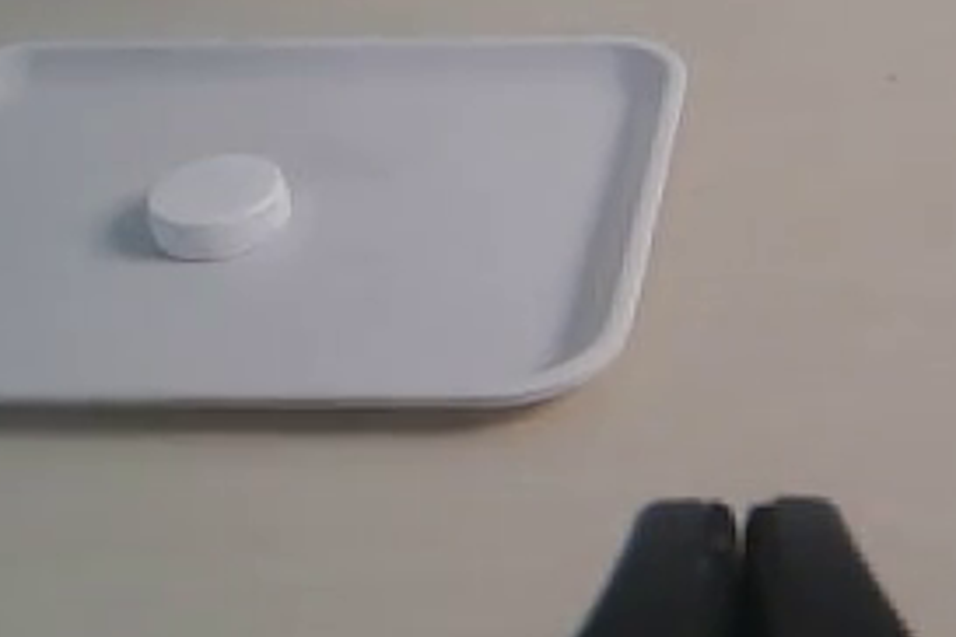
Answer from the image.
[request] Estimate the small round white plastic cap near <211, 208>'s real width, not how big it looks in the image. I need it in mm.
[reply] 39 mm
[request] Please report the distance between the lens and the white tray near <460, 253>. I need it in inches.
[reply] 19.6 in
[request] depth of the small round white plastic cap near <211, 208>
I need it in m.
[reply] 0.507 m
